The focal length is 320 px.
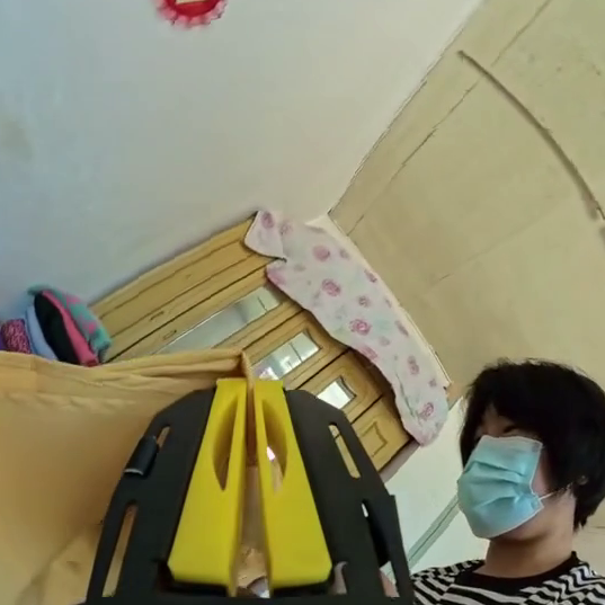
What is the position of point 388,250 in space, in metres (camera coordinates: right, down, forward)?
(0.711, -0.448, 2.670)

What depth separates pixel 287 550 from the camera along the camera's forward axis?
0.177 feet

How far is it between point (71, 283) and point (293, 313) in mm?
1233

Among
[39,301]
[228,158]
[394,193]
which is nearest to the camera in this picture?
[39,301]

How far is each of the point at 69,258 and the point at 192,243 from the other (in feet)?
2.541

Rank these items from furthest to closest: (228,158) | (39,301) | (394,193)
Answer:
(394,193) > (228,158) > (39,301)

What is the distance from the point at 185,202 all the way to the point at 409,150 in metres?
1.584

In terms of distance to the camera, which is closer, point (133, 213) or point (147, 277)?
point (133, 213)

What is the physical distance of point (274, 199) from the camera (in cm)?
212.5

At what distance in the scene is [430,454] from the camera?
189.3cm

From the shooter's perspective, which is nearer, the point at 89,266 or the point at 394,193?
the point at 89,266

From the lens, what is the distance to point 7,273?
953mm

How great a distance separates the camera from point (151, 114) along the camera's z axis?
986mm

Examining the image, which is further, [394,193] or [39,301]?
[394,193]

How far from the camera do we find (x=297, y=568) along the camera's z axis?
0.050 m

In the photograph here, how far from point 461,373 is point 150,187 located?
8.499ft

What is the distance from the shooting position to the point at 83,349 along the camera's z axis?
44.61 inches

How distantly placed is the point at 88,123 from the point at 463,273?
2314 mm

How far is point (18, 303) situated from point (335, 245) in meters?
1.847

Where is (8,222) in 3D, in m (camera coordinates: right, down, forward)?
(-0.997, -0.368, 0.821)

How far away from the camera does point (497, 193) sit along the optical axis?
1814 millimetres

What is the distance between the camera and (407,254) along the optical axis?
2.543 metres

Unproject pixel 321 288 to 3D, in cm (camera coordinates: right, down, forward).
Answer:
(11.4, -8.3, 193.1)
